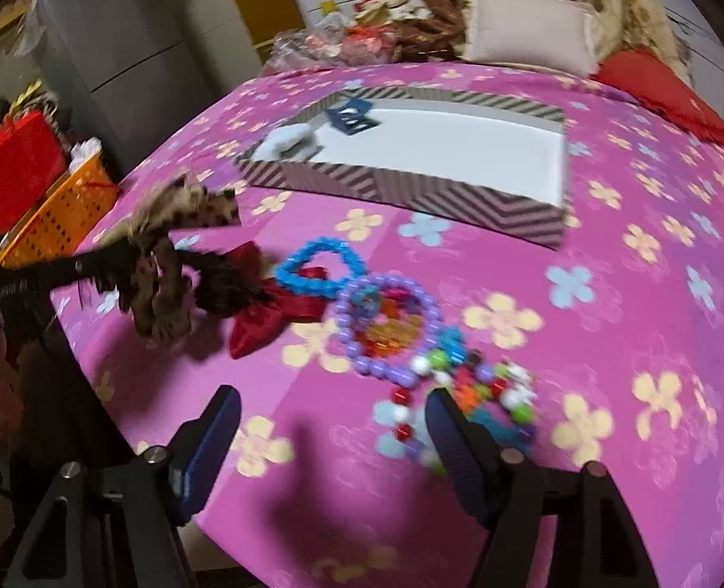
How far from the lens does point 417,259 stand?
8.51 inches

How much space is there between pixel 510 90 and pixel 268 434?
0.570 m

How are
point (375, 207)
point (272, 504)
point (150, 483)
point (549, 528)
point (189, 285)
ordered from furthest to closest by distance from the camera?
point (375, 207) → point (189, 285) → point (272, 504) → point (549, 528) → point (150, 483)

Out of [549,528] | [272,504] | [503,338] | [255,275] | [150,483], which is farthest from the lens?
[255,275]

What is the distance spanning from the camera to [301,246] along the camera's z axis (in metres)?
0.250

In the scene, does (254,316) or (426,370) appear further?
(254,316)

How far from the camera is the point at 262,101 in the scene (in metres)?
0.627

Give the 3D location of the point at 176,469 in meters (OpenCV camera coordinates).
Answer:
(-0.047, 0.045, 0.062)

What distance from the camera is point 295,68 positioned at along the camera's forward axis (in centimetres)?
78.6

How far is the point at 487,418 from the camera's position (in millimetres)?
131

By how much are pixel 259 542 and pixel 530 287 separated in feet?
0.706

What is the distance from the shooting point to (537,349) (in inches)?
6.18

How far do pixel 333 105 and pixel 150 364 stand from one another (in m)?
0.421

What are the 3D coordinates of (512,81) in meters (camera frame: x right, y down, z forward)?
(0.280, -0.380, 0.426)

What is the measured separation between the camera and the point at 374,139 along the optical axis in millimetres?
347

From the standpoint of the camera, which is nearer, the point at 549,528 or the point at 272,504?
the point at 549,528

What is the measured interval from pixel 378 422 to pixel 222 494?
0.318 feet

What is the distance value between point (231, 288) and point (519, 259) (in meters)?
0.193

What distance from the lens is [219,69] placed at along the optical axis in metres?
1.343

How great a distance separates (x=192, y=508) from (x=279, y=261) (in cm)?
20.5

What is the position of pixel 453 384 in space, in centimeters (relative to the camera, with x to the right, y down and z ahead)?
(4.5, 4.4, 14.6)

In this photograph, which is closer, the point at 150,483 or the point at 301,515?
the point at 150,483

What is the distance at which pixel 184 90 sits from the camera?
3.554 ft
